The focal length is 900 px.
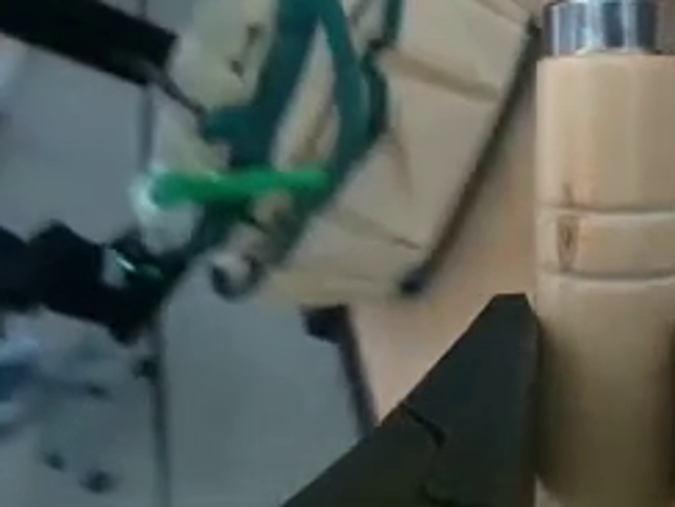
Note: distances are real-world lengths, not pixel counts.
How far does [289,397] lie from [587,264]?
7.119ft

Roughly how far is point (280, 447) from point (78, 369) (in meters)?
1.162

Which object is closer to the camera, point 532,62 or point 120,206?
point 532,62

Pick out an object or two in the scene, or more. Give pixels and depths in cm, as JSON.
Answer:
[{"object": "wooden-handled mini rake", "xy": [601, 34], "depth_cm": 9.2}]

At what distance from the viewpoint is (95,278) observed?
78.0cm

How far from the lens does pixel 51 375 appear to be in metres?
3.087

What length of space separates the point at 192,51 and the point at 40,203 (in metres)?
4.199

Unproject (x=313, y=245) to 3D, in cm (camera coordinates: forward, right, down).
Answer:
(43.9, -0.9, -0.4)

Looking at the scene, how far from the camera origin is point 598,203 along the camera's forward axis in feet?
0.302

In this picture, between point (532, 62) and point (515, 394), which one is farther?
point (532, 62)

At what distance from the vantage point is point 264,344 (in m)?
2.396

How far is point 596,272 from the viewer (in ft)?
0.303

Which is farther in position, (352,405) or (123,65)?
(123,65)

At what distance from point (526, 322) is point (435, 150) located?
0.357 meters

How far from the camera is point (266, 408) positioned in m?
2.302

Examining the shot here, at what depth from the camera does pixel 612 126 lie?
0.091 meters

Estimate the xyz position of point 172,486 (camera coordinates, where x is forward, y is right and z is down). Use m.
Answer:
(2.613, -0.427, 0.625)

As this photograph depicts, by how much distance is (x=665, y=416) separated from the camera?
92mm
